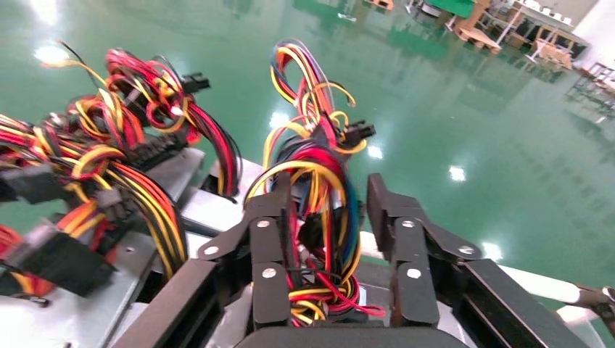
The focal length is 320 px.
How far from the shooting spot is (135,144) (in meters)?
0.222

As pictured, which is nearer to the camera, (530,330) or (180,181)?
(530,330)

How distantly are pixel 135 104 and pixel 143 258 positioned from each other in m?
0.122

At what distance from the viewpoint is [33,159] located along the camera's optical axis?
0.555 ft

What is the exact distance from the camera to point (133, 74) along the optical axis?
24.8 centimetres

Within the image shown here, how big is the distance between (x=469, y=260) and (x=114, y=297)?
18.1cm

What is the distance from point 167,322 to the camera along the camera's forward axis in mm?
76

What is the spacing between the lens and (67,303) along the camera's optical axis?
0.167 meters

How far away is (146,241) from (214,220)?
0.045m

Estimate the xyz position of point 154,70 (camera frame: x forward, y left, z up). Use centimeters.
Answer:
(24.7, 12.2, 8.4)

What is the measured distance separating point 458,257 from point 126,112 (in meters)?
0.246

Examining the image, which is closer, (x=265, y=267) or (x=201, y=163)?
(x=265, y=267)

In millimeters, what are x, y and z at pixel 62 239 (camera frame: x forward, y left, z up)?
(142, 112, -28)

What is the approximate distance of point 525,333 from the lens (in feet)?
0.248

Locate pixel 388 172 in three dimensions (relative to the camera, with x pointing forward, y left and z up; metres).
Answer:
(1.991, -0.495, 0.029)

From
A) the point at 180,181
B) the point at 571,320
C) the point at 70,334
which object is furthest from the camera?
the point at 571,320

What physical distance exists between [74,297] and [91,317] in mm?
15

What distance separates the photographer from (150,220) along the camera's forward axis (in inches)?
7.13

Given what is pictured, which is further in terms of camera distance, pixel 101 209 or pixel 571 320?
pixel 571 320

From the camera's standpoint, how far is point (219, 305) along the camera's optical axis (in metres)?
0.102

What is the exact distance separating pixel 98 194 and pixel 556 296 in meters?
0.551

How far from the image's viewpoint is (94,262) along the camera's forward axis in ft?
0.532

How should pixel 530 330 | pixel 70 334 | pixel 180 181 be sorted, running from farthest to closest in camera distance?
1. pixel 180 181
2. pixel 70 334
3. pixel 530 330
